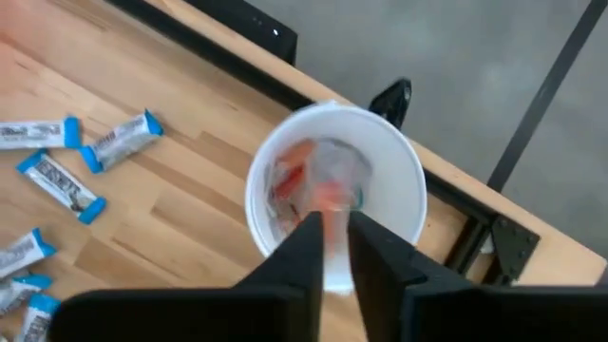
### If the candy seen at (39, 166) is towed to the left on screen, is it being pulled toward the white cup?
no

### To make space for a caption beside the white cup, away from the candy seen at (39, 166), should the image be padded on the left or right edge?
right

